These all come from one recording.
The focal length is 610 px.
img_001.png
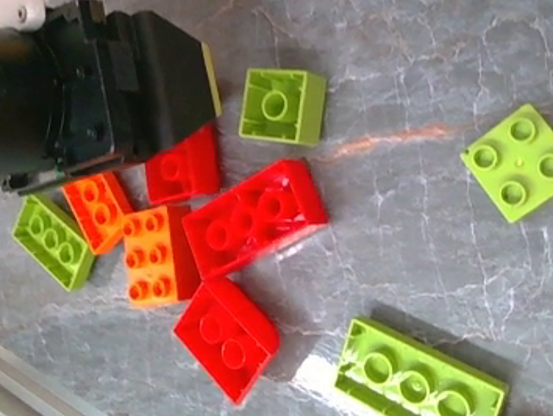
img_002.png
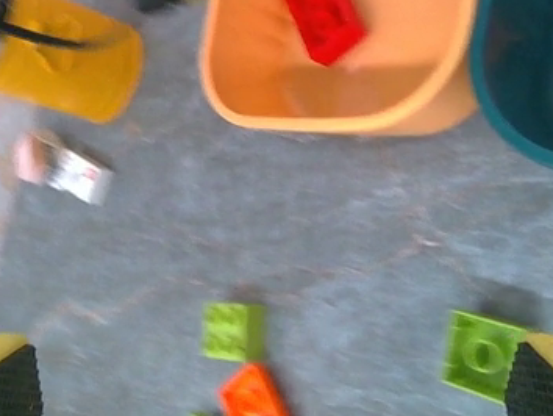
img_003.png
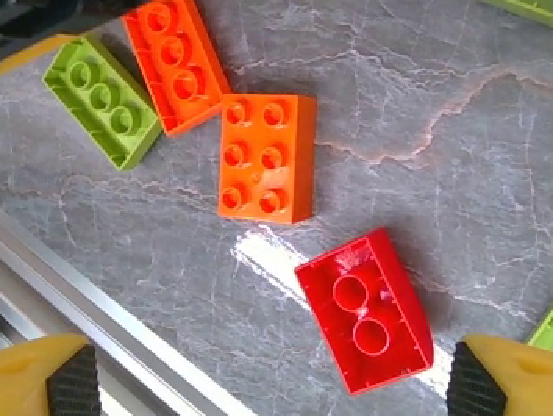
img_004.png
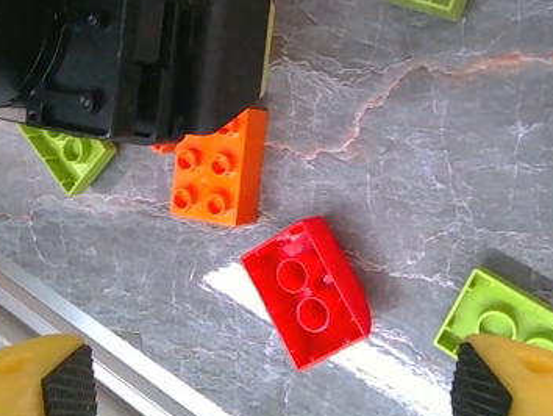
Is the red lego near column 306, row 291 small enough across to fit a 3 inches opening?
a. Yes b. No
a
